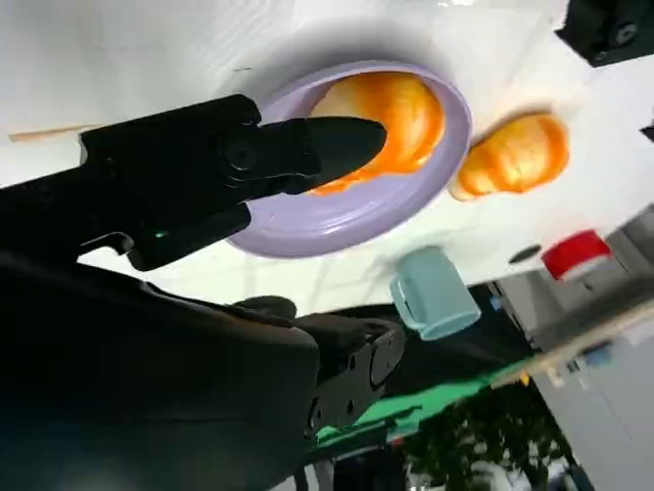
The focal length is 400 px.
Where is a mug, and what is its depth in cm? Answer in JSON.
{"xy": [434, 292], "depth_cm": 46.5}
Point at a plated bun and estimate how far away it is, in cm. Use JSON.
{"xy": [393, 114], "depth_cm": 22.6}
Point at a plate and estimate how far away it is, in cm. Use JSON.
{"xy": [337, 219], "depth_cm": 35.8}
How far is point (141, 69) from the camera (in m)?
0.196
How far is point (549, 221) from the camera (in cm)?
55.3
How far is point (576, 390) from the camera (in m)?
2.235
